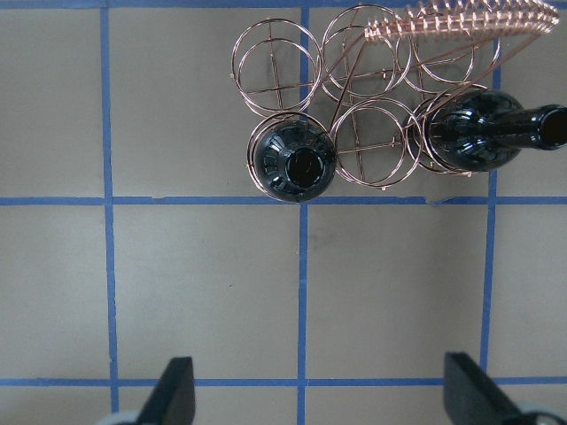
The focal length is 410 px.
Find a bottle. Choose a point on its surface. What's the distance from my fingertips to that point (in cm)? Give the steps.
Where the fingertips would meet: pixel (316, 363), depth ≈ 16.0 cm
Bottle: pixel (477, 132), depth ≈ 33.5 cm
Ahead = object depth - fingertip depth = 33.5 - 16.0 = 17.5 cm
Right of the fingertips ≈ 14.3 cm
Down from the fingertips ≈ -12.4 cm
Straight-line distance = √(ahead² + right² + down²) = √(17.5² + 14.3² + (-12.4)²) = 25.8 cm
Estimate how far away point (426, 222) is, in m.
0.514
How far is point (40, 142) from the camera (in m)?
0.501
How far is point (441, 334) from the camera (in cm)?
52.8
